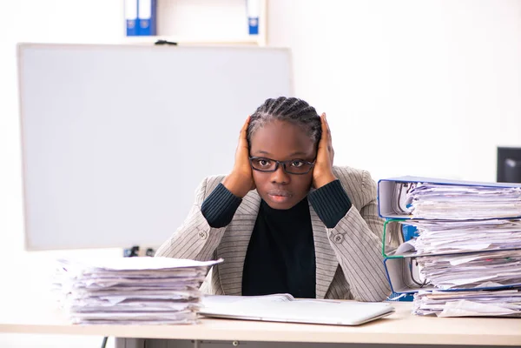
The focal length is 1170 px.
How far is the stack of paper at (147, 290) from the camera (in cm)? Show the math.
Opposite edges: (51, 286), (200, 286)
Physical size ~ 28.7 cm
Size in the image = 200 - 51 = 149 px
Distance = focal length * physical size / size in the image = 1170 * 28.7 / 149 = 225.4 cm
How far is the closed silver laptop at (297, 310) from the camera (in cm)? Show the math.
Opposite edges: (199, 304), (391, 313)
Physical size ~ 38.9 cm
Size in the image = sqrt((391 - 199)**2 + (313 - 304)**2) = 192 px
Distance = focal length * physical size / size in the image = 1170 * 38.9 / 192 = 237.0 cm
